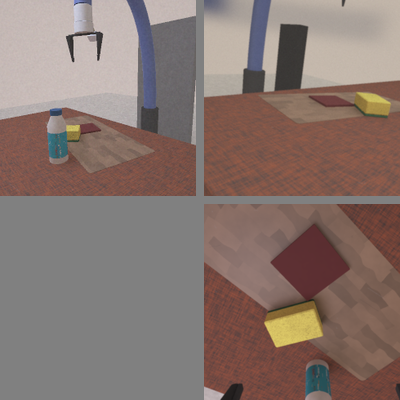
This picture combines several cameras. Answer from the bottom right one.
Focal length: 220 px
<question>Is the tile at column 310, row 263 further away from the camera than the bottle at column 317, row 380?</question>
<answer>no</answer>
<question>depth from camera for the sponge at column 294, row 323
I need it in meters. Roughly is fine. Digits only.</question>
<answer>0.38</answer>
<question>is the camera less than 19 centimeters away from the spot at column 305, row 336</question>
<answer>no</answer>
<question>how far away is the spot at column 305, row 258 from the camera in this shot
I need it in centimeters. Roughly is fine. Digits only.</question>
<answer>35</answer>
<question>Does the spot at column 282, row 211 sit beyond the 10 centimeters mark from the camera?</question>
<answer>yes</answer>
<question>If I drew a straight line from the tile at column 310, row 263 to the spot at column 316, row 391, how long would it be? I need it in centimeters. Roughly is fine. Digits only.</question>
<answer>23</answer>
